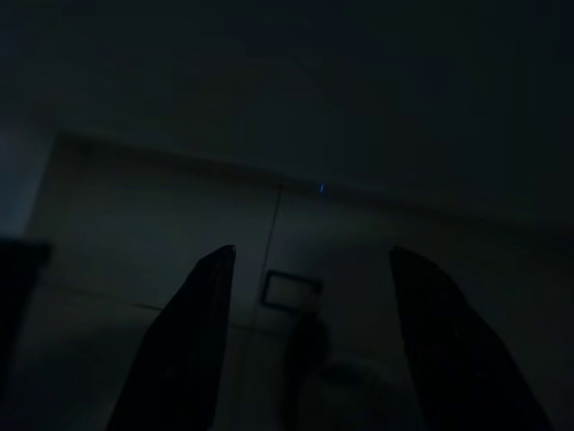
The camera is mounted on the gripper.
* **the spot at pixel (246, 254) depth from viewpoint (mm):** 647
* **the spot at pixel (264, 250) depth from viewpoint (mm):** 648
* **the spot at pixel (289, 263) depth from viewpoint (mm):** 644
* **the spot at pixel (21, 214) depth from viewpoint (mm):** 565
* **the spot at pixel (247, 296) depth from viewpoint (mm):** 633
